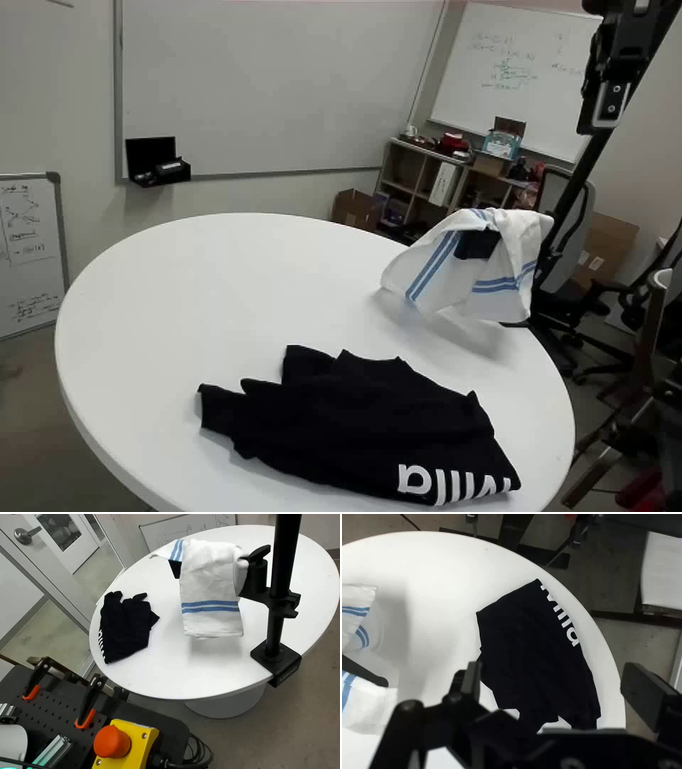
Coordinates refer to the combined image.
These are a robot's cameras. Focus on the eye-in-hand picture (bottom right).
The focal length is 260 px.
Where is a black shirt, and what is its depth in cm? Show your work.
Position in the image: (529, 656)
Endpoints: (506, 594), (553, 722)
Size in pixels = √((553 − 506)² + (722 − 594)²) = 136 px
True size ≈ 30.9 cm
Distance from the camera = focal length × true size / size in pixels = 260 × 30.9 / 136 = 59.1 cm
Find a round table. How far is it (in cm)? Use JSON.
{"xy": [433, 560], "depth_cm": 56.1}
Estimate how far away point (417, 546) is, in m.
0.555
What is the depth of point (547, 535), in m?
1.295
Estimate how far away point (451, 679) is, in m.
0.591
